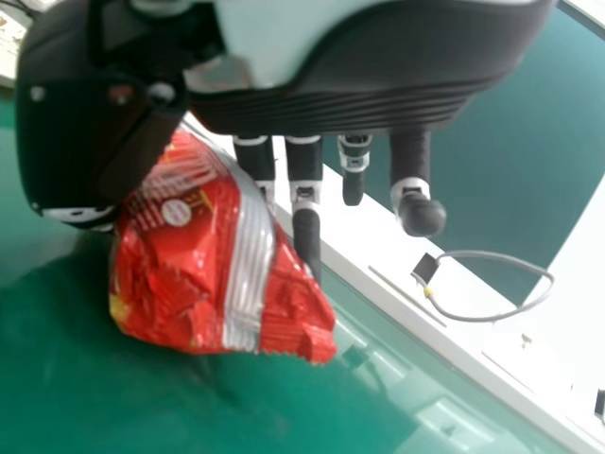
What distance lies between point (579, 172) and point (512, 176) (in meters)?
0.088

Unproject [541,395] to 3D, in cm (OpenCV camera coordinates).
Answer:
(22.8, 17.6, 30.7)

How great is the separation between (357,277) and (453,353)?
0.127 meters

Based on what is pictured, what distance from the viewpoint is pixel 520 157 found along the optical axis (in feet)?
1.334

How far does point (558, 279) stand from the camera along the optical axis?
1.311 feet

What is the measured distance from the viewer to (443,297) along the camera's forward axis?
1.220ft

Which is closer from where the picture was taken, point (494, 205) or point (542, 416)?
point (542, 416)

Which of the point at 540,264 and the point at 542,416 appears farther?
the point at 540,264

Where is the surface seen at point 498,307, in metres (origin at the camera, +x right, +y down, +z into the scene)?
(0.207, 0.094, 0.384)

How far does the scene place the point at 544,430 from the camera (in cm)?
29.1

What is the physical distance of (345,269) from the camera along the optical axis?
380 millimetres

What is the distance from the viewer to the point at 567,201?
388 millimetres

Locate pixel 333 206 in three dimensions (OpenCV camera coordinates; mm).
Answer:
(13, -26, 434)

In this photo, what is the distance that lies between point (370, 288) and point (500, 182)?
22.0 centimetres

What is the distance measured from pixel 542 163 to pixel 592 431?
0.326 meters

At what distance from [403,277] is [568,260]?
22.8 cm

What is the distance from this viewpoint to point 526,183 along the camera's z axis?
1.335ft

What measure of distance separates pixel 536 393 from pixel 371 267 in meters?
0.225

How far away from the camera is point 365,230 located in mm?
420

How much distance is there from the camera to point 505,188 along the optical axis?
16.47 inches
